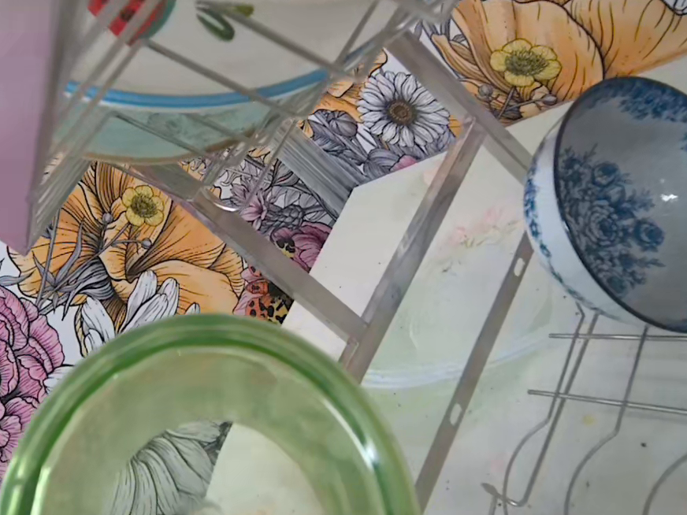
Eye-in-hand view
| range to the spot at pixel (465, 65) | 64.4 centimeters |
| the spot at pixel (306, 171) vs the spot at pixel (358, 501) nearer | The spot at pixel (358, 501) |
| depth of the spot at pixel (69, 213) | 65.9 centimeters |
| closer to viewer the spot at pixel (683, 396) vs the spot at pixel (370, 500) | The spot at pixel (370, 500) |
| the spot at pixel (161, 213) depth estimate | 73.7 centimeters |
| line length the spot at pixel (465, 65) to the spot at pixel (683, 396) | 40.8 centimeters |
